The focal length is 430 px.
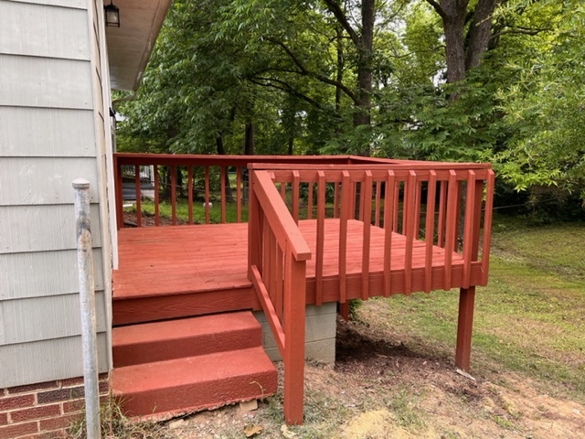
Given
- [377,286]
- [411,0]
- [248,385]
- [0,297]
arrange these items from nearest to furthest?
[0,297], [248,385], [377,286], [411,0]

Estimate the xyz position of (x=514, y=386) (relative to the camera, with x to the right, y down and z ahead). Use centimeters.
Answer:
(170, 128, 327)

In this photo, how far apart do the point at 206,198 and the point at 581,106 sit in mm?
3961

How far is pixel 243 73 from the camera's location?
9164 millimetres

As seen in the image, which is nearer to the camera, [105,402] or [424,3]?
[105,402]

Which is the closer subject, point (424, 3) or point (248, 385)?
point (248, 385)

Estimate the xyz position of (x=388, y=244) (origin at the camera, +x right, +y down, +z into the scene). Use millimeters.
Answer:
(656, 173, 2932)

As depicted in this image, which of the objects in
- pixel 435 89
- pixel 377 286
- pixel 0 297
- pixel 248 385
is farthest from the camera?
pixel 435 89

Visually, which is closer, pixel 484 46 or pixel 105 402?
pixel 105 402

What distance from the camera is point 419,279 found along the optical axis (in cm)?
315

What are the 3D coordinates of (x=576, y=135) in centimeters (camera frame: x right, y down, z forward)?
(270, -80, 407)

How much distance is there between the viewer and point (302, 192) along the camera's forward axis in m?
12.8

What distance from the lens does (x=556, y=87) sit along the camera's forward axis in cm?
384

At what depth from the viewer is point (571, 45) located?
12.5ft

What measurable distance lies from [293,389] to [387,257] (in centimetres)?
118

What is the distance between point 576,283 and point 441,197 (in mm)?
5590

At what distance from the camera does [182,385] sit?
7.27ft

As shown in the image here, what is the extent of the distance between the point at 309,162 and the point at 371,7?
6741mm

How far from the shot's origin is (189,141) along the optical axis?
956 cm

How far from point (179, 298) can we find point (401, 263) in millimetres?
1641

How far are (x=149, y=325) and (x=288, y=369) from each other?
0.94 metres

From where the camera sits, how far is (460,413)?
8.43 ft

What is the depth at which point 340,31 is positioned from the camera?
37.5ft
